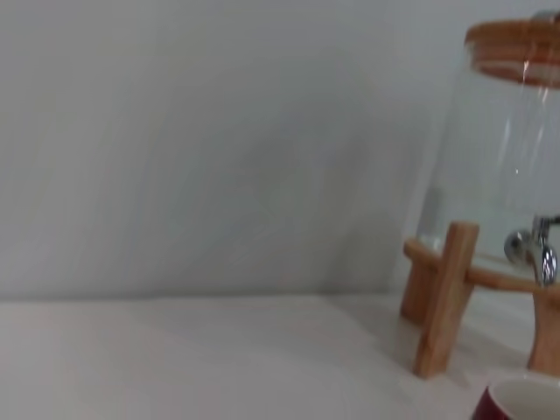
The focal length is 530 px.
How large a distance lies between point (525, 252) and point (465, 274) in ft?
0.17

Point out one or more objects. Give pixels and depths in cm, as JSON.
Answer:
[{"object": "wooden lid", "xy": [515, 44], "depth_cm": 44.6}]

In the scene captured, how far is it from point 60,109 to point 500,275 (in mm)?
391

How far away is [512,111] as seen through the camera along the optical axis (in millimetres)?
485

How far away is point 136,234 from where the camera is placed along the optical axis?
1.636 feet

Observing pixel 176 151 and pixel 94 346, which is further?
pixel 176 151

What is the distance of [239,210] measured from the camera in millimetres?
549

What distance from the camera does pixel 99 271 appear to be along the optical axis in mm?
491

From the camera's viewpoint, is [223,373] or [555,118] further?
[555,118]

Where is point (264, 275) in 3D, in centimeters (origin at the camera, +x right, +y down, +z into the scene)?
(-1.1, 7.0, 59.2)

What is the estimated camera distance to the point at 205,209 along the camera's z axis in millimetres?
529

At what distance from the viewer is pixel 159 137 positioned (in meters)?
0.48

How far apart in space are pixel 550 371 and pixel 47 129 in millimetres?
514

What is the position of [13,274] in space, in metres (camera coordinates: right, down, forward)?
(-0.218, 0.052, 0.450)

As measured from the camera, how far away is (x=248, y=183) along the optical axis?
1.789ft

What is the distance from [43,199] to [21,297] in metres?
0.09

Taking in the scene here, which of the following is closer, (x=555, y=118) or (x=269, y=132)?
(x=555, y=118)

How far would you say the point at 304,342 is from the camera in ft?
1.61
